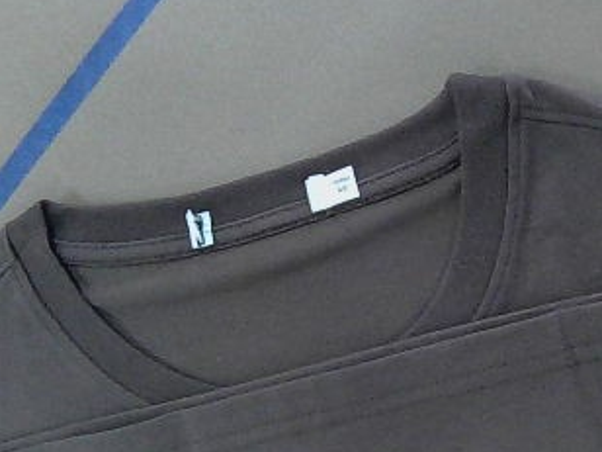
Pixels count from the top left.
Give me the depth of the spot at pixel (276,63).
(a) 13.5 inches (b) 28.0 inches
(a)

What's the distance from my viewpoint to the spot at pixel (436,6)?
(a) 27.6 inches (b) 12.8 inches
(b)

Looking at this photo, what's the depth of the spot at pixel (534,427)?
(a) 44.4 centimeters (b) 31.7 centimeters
(b)

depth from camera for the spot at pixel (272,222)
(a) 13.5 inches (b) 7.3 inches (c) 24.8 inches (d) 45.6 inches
(a)

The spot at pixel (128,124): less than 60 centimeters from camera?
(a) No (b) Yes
(b)

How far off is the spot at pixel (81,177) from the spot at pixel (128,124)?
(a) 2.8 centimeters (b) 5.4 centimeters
(a)

